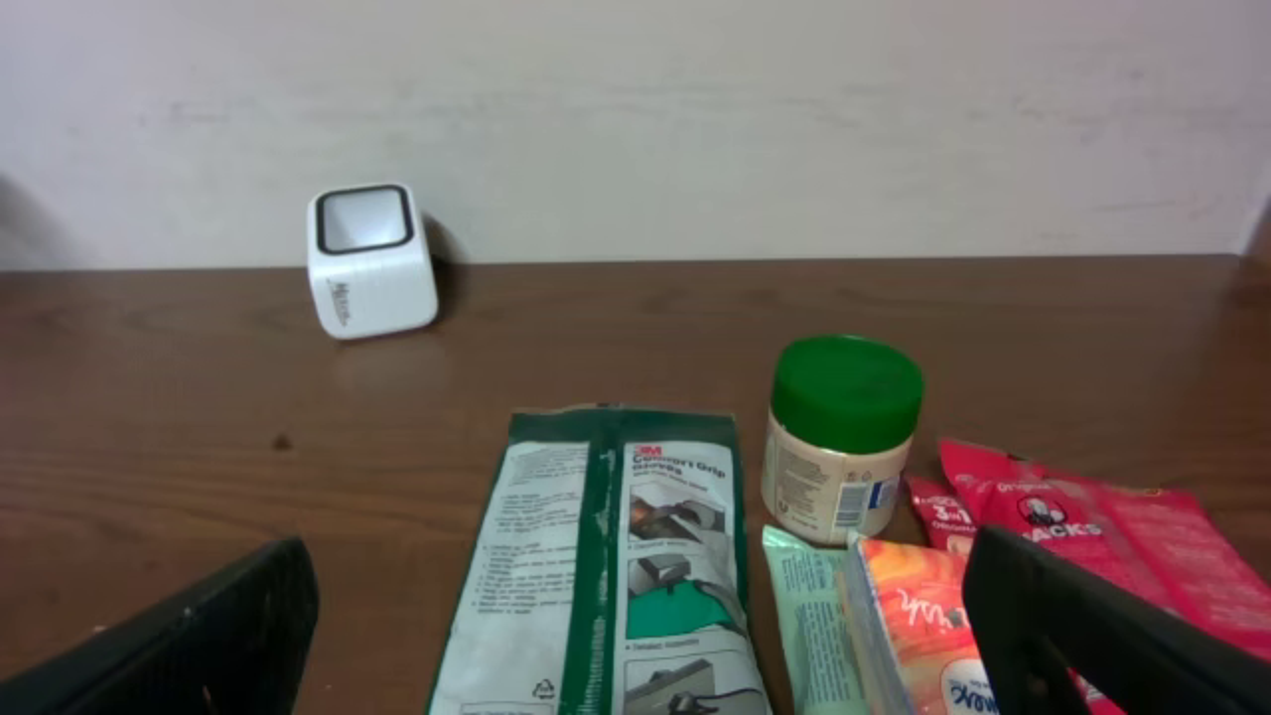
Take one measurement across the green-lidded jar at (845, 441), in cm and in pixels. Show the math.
Real span ≈ 6.0 cm
Edges: (769, 426), (905, 453)
Span in pixels = sqrt((905 - 769)^2 + (453 - 426)^2) = 139 px
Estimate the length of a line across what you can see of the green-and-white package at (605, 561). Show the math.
Real span ≈ 12.7 cm
Edges: (471, 561), (743, 561)
Span in pixels = 743 - 471 = 272 px
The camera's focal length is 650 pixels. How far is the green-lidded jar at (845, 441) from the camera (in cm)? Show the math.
Depth = focal length * real span / span in pixels = 650 * 6.0 / 139 = 28.1 cm
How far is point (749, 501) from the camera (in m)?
0.340
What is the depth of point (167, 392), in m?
0.447
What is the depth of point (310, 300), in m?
0.567
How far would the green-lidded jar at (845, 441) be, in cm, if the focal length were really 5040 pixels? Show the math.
Depth = focal length * real span / span in pixels = 5040 * 6.0 / 139 = 217.6 cm
